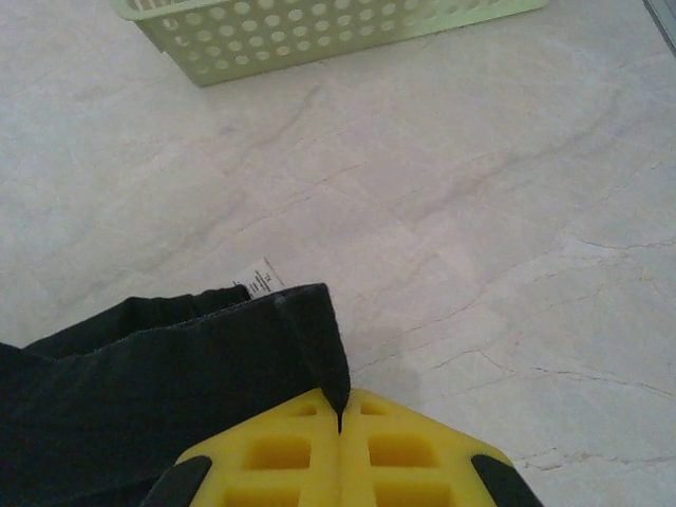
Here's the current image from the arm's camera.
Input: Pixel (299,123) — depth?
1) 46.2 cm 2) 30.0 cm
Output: 2
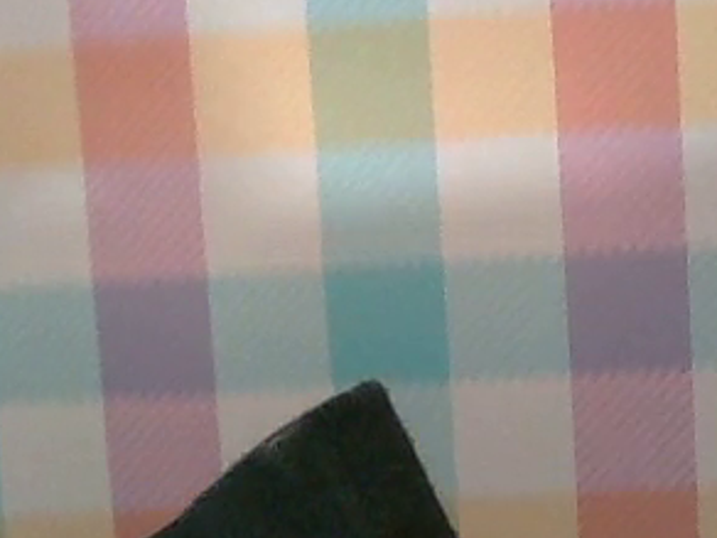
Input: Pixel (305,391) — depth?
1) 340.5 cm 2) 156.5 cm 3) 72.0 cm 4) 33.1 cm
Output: 3
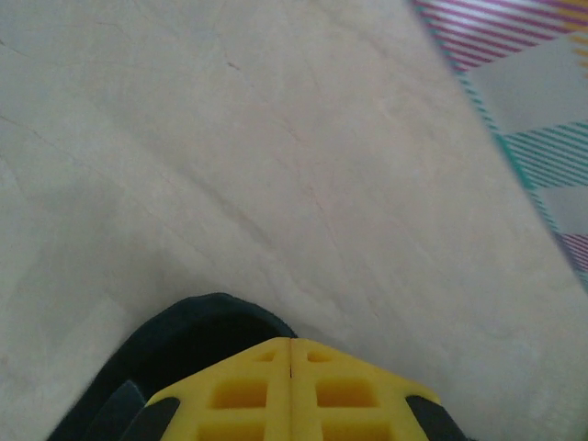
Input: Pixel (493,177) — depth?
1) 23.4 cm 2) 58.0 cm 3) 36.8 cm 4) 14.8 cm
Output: 3
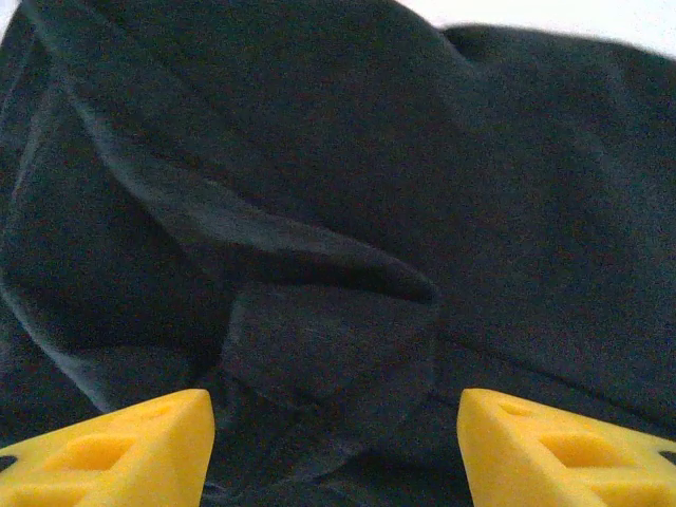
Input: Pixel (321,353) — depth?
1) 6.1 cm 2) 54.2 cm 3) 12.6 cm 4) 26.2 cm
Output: 3
